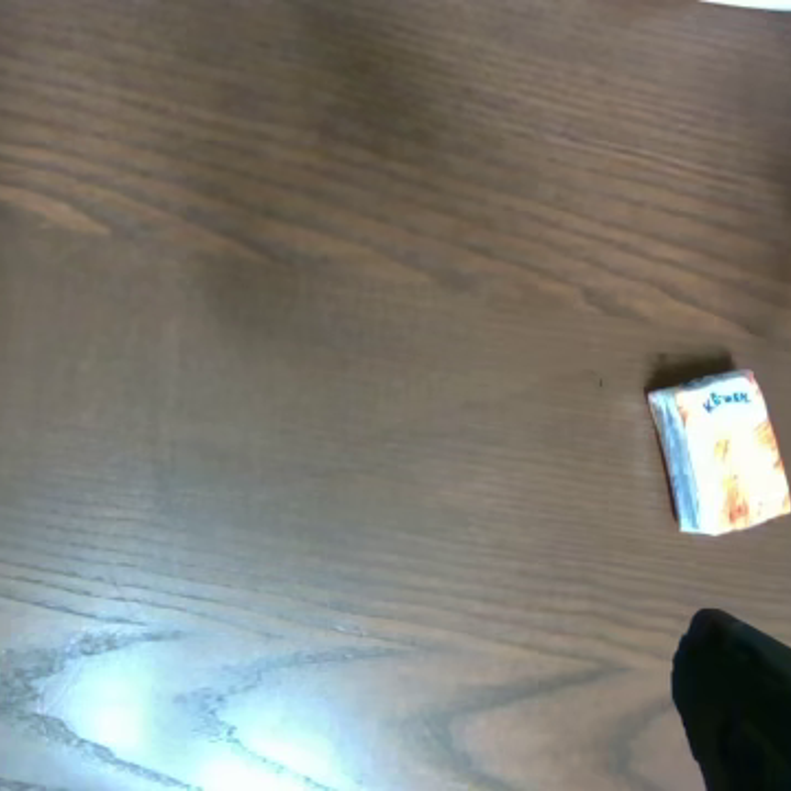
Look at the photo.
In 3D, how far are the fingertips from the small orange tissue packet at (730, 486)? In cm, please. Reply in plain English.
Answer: Roughly 31.8 cm.
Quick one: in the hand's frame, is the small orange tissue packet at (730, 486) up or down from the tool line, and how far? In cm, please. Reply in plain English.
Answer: Shift 12.0 cm down.
